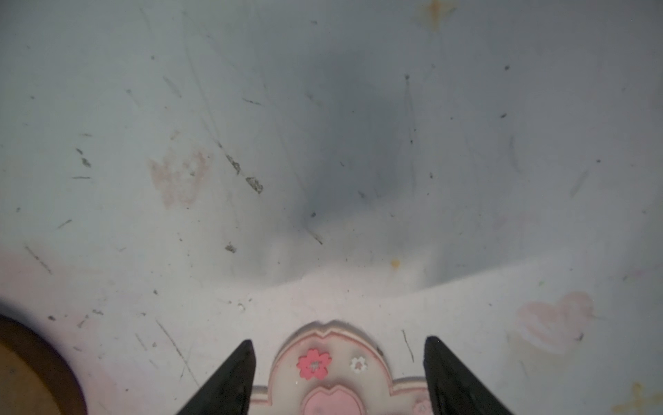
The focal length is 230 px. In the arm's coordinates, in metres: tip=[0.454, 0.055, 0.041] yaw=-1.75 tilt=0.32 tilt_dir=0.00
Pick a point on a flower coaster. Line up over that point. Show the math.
Flower coaster: at (333, 362)
Spot straight below the gripper: (337, 313)
Offset right in the image ≈ -0.002 m
Offset up in the image ≈ -0.026 m
Image right, in the arm's axes = (cos(yaw), sin(yaw)) = (cos(-1.75), sin(-1.75)) = (-0.178, -0.984)
Image up, in the arm's axes = (-sin(yaw), cos(yaw)) = (0.984, -0.178)
Move = offset right * image right + offset up * image up = -0.002 * (-0.178, -0.984) + (-0.026) * (0.984, -0.178) = (-0.025, 0.007) m
Target = tip + move = (0.454, 0.055) + (-0.025, 0.007) = (0.429, 0.062) m
Distance to move = sqrt((-0.025)^2 + 0.007^2) = 0.026 m
Lined up already (within 0.02 m)? 0.026 >= 0.02, so no
